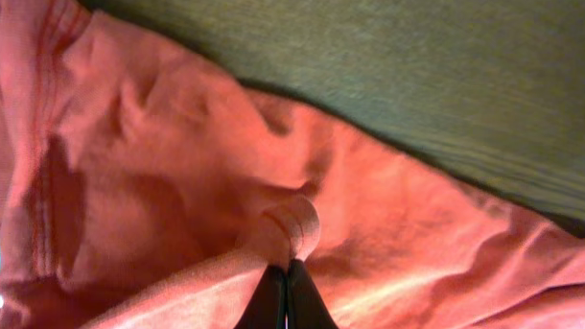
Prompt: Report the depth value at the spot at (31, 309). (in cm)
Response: Approx. 13.6 centimeters

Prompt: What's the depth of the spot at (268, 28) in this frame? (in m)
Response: Approx. 0.141 meters

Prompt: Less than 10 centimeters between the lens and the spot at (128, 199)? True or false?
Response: False

